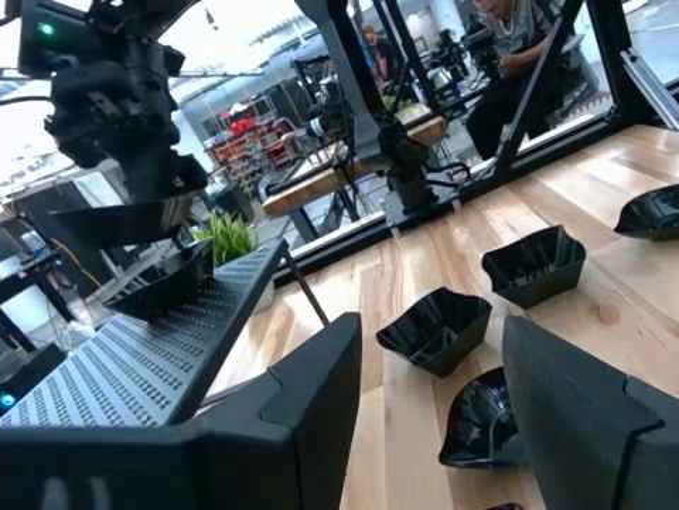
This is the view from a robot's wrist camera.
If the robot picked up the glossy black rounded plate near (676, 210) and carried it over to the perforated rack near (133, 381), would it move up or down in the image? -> down
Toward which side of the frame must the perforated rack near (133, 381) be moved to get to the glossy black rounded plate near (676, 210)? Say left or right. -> right
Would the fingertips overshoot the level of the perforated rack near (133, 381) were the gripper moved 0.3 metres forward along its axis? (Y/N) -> Y
